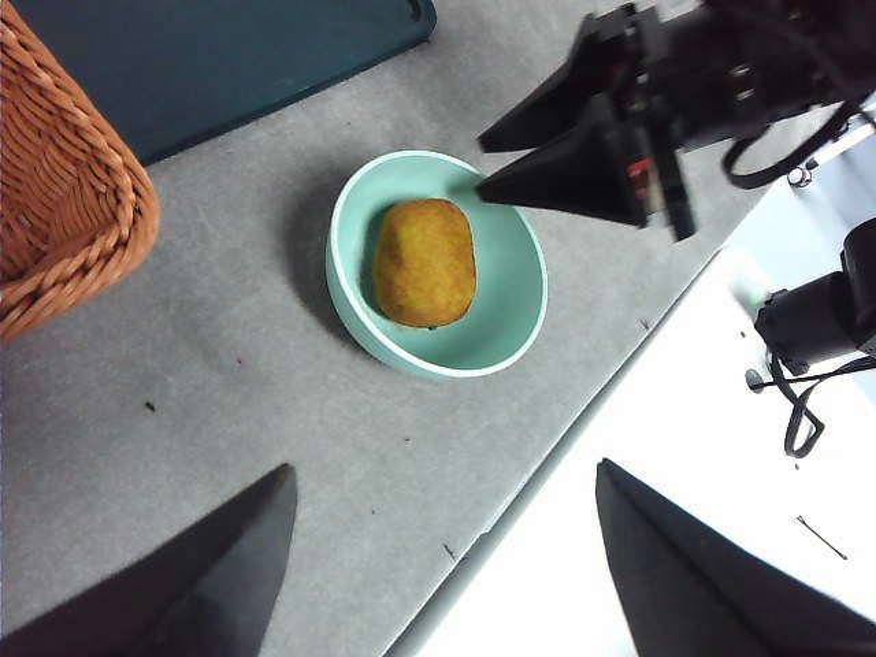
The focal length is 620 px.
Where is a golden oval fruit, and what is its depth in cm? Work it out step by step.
Location: (426, 262)
Edges: (424, 199), (424, 327)
Size in pixels = 327 - 199 = 128 px
Physical size ≈ 6.9 cm
Distance from the camera = focal length · physical size / size in pixels = 620 · 6.9 / 128 = 33.4 cm
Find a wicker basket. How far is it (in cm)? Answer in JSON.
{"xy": [55, 179], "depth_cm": 25.0}
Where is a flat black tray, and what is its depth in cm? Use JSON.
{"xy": [207, 56], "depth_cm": 33.8}
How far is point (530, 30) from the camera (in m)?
0.485
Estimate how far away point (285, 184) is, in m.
0.339
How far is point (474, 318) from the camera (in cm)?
34.6
